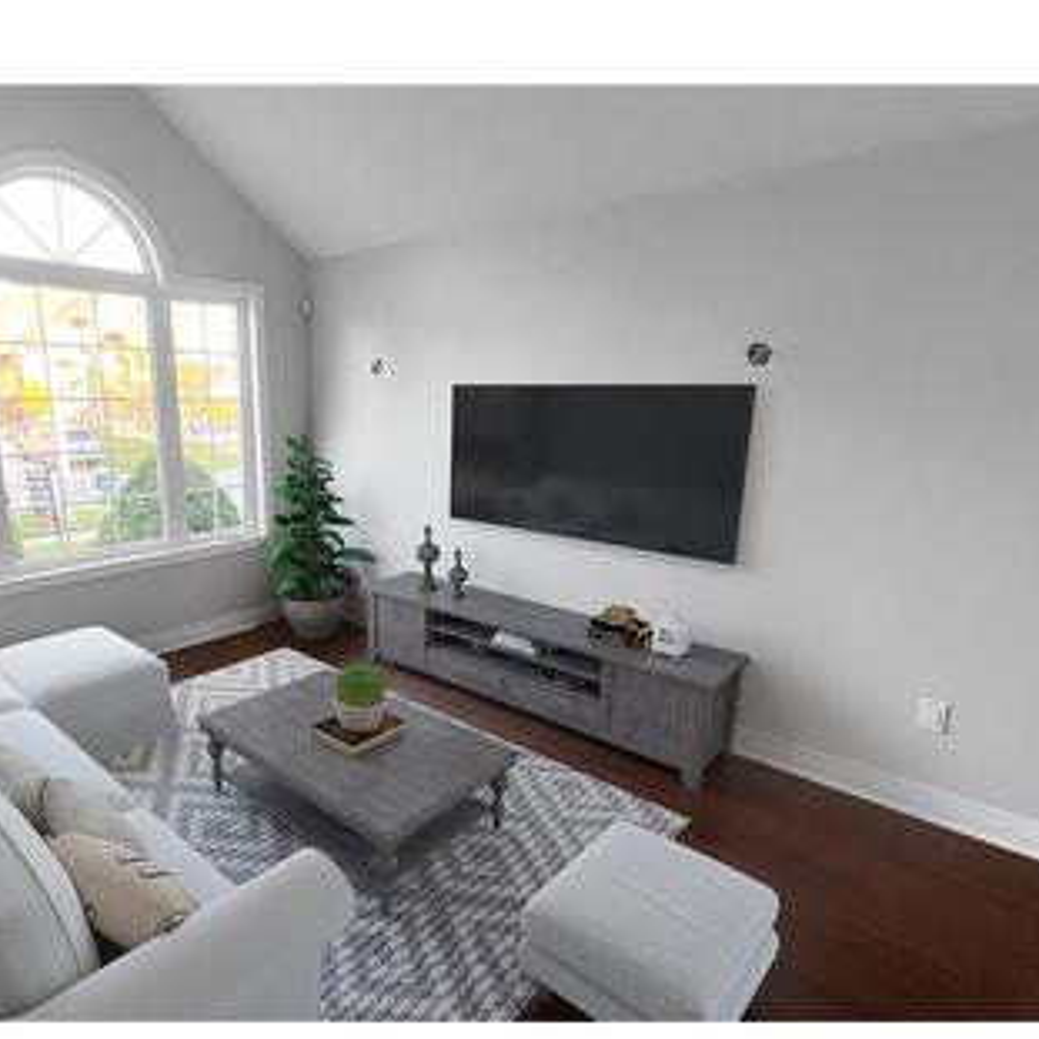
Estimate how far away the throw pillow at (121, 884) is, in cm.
111.5
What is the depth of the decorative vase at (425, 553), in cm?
335.1
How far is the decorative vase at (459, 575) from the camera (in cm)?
330.7
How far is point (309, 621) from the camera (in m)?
3.930
